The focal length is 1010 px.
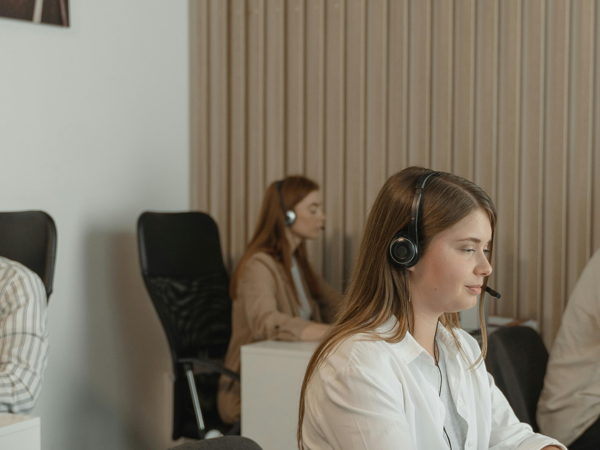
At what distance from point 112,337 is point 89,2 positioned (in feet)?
4.09

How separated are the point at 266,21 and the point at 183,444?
278 centimetres

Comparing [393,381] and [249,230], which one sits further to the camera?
[249,230]

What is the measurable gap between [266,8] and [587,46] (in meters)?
1.32

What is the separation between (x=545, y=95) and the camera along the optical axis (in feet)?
11.6

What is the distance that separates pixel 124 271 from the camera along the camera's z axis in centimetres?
389

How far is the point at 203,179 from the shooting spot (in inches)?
166

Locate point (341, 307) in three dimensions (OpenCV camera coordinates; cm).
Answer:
(7, 14, 173)

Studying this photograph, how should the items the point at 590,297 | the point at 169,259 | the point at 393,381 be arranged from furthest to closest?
the point at 169,259 → the point at 590,297 → the point at 393,381

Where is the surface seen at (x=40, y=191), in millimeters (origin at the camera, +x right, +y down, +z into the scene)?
(-900, -115, 3510)

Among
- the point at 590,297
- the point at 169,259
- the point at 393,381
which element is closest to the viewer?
the point at 393,381

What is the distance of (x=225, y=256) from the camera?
13.7 ft

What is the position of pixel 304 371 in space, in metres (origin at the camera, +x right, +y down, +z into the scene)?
(0.01, 0.37, 2.57)

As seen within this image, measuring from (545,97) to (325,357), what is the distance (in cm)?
221

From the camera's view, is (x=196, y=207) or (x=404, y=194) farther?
(x=196, y=207)

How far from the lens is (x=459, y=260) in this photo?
163 cm

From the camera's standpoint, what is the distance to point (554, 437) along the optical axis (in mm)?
2994

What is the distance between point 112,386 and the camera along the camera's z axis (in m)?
3.83

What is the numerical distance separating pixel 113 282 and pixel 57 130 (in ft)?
2.05

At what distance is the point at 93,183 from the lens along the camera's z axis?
3.74 m

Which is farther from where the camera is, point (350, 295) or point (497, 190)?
point (497, 190)

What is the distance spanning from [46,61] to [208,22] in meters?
0.88

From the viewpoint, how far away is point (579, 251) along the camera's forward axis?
3.48m
